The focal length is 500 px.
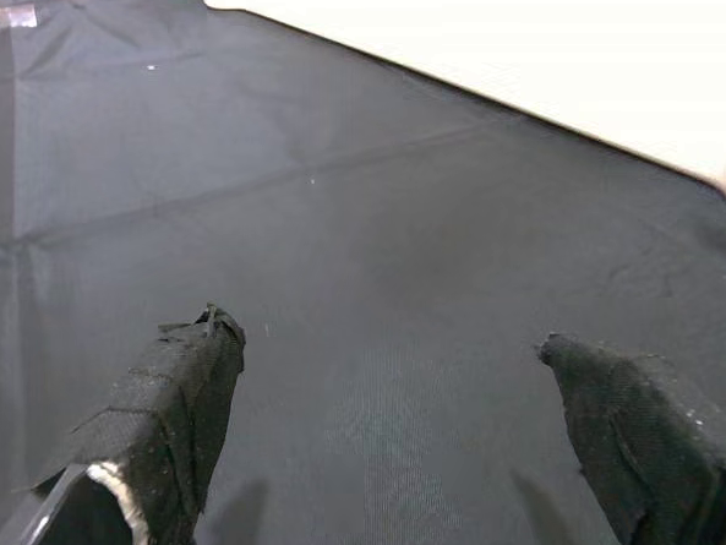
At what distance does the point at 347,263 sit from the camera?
0.765ft

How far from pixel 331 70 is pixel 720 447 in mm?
366

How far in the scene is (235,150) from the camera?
0.304m

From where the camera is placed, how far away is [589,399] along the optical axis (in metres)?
0.087

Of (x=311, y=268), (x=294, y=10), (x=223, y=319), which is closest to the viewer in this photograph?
(x=223, y=319)

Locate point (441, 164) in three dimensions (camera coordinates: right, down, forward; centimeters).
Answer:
(4.6, -6.3, 29.2)

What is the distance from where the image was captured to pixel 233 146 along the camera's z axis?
1.007 ft

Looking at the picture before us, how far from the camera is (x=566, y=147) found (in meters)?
0.303

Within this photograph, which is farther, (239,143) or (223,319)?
(239,143)

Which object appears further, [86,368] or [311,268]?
[311,268]

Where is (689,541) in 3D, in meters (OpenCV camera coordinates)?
(0.042, 0.035, 0.064)

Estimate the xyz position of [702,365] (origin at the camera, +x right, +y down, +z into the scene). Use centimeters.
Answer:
(13.1, 3.6, 19.1)

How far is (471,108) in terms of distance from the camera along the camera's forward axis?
33.5cm

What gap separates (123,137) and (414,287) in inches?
8.40

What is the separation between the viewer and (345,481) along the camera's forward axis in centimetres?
16.0

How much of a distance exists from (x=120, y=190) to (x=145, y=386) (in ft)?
0.764

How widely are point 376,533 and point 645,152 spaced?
0.253 metres

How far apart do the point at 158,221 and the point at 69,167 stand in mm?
81

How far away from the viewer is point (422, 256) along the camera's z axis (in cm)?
23.7

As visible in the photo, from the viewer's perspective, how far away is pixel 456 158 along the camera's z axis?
295 mm

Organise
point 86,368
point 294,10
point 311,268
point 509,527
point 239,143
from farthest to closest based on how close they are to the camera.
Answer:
point 294,10 → point 239,143 → point 311,268 → point 86,368 → point 509,527

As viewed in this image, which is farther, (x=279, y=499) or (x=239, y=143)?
(x=239, y=143)

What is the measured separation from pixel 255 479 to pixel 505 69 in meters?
0.278
